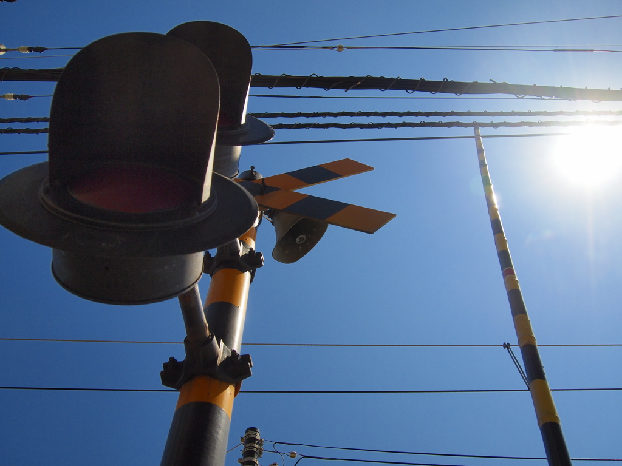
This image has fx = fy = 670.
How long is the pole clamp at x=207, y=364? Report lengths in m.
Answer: About 0.20 meters
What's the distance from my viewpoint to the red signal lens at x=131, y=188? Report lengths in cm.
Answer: About 110 centimeters
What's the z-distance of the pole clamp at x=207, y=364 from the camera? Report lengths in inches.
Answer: About 58 inches
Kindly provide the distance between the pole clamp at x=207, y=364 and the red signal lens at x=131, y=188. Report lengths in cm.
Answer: About 53 centimeters
